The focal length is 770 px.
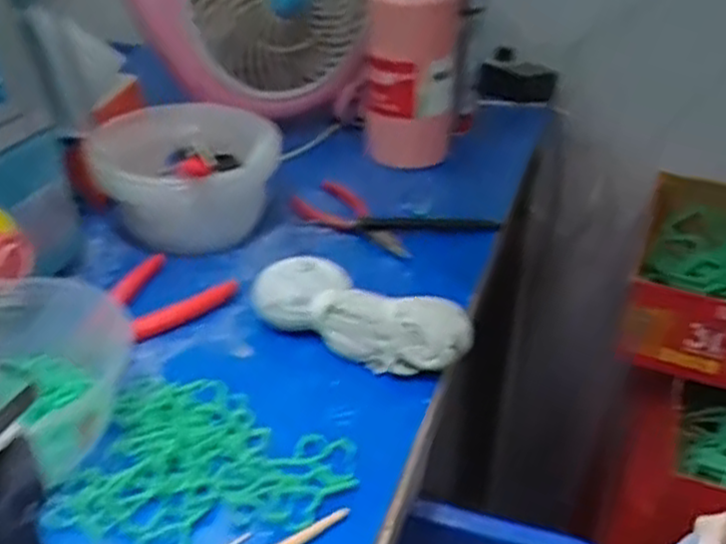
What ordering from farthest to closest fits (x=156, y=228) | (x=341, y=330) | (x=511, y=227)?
(x=511, y=227) → (x=156, y=228) → (x=341, y=330)

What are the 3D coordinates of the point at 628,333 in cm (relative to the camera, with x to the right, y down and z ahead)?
(25.6, 5.9, 74.1)

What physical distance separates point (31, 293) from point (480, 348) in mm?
629

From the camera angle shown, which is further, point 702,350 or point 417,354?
point 702,350

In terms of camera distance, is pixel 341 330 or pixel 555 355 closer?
pixel 341 330

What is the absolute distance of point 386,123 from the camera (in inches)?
26.97

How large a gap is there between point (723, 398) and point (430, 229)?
1.250 ft

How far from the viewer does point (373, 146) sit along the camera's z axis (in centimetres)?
72.3

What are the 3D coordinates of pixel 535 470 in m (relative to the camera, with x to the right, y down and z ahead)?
(0.244, 0.282, 1.091)

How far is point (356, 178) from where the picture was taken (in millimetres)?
737

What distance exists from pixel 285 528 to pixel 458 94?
465 mm

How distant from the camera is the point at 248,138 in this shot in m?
0.58

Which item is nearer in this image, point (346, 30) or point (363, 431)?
point (363, 431)

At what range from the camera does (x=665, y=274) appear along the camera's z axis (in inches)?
33.24

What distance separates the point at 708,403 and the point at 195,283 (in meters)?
0.52

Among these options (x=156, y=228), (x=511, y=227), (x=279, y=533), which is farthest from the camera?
(x=511, y=227)

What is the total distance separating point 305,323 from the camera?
18.60 inches

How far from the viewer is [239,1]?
0.64m

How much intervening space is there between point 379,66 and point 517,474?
681 millimetres

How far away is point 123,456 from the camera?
0.39 meters

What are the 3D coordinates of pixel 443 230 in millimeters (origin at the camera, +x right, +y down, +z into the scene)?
(61, -31, 581)

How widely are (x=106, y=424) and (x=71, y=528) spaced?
0.06 metres

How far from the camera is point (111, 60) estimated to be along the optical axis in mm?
651
